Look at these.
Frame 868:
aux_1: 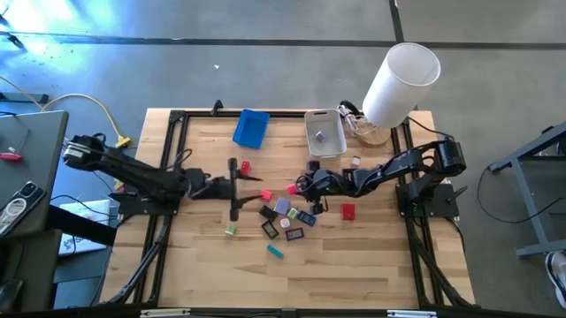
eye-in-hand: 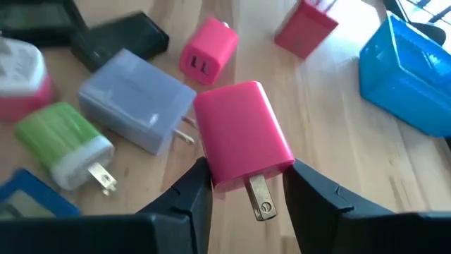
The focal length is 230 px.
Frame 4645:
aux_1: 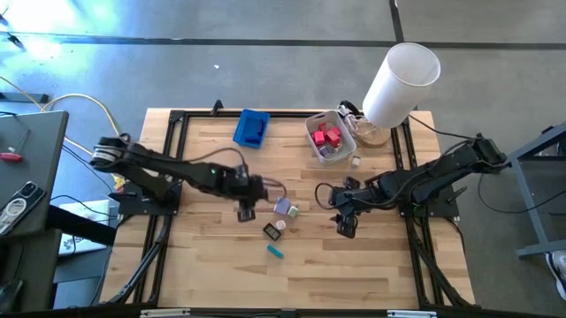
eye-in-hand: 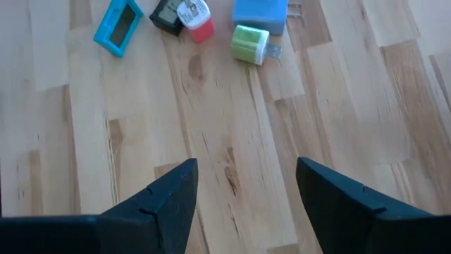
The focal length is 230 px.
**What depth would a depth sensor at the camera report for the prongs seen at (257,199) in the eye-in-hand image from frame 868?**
About 0.085 m.

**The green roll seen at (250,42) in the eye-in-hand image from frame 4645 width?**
About 0.036 m.

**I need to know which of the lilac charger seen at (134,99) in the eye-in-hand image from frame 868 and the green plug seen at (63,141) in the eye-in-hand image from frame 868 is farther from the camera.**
Probably the lilac charger.

